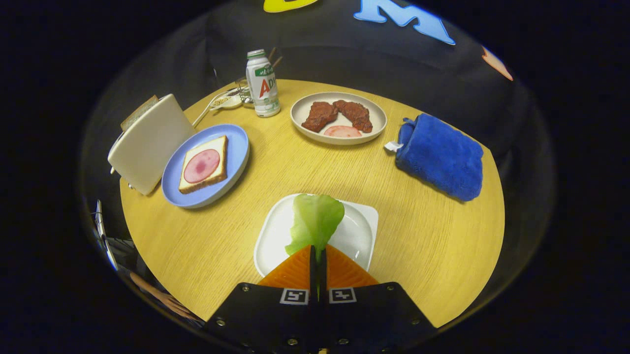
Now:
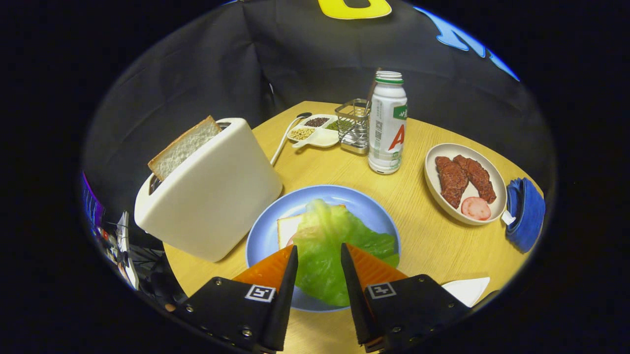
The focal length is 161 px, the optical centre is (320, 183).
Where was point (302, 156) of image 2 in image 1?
[217, 115]
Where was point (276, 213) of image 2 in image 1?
[186, 149]
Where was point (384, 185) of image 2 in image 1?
[262, 123]
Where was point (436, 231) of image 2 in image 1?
[293, 150]
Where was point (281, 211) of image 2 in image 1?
[189, 147]
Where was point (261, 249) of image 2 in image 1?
[174, 173]
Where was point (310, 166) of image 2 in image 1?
[218, 122]
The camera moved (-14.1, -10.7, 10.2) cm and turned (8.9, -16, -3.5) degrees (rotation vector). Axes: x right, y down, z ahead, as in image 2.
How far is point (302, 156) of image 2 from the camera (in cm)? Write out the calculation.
In image 1: (217, 115)
Lens distortion: too large to triangulate
Depth by eye: about 37.4 cm
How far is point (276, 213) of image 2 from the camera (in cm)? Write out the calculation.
In image 1: (186, 149)
Lens distortion: too large to triangulate
Depth by eye: about 23.8 cm
